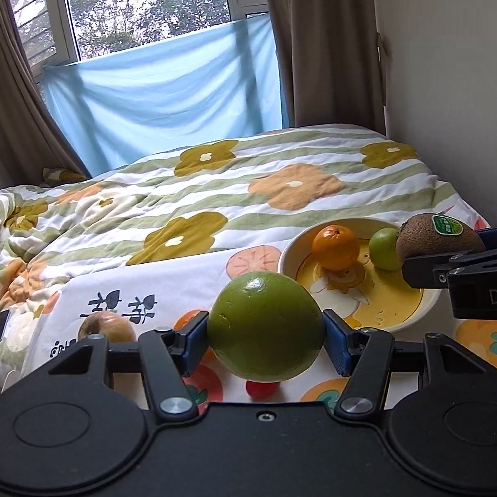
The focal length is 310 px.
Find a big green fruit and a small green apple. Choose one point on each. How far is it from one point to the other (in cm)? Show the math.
Big green fruit: at (266, 329), depth: about 12.1 cm
Small green apple: at (385, 249), depth: about 35.7 cm
Difference in the image plane: about 14.9 cm
Depth difference = 35.7 - 12.1 = 23.6 cm
Straight-line distance = sqrt(difference in the image plane^2 + depth difference^2) = sqrt(14.9^2 + 23.6^2) = 27.9 cm
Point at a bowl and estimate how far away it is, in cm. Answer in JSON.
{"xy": [293, 251], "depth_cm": 39.8}
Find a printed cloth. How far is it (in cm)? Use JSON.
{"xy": [190, 284], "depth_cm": 41.8}
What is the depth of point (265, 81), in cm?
146.3
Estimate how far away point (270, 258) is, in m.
0.44
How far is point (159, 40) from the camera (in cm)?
124.7
